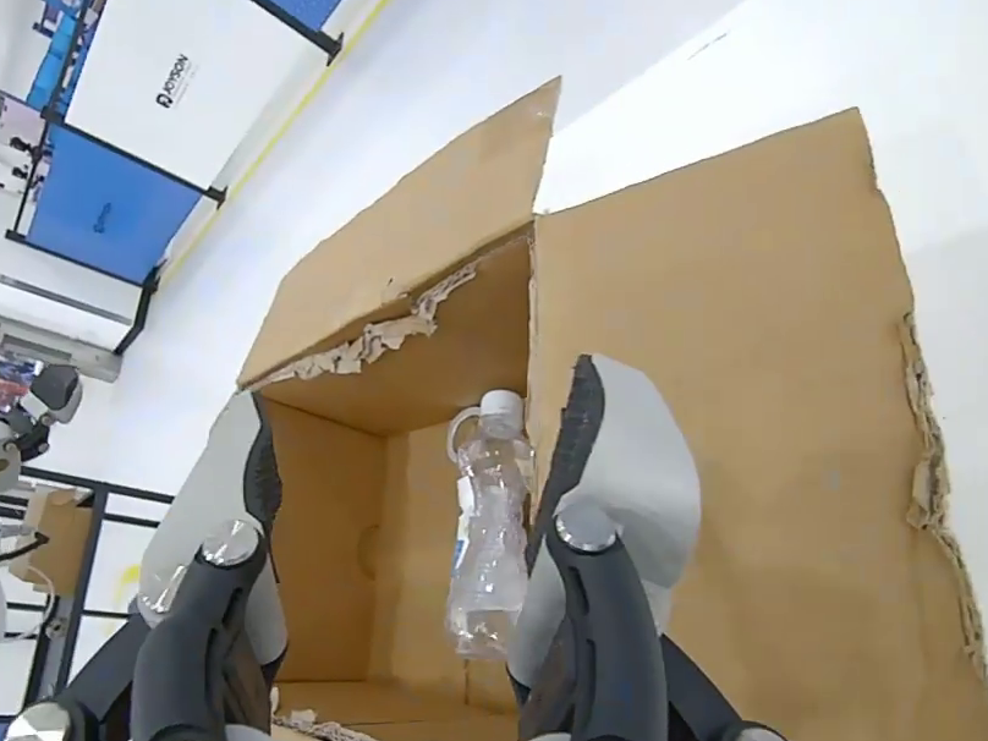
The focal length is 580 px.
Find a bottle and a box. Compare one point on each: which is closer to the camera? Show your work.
Bottle: pixel (489, 580), depth ≈ 36.2 cm
Box: pixel (750, 279), depth ≈ 20.1 cm
Comparison: 20.1 < 36.2
Closer: box
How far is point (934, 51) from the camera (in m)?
0.286
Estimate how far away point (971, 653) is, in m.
0.140
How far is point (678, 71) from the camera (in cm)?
42.4
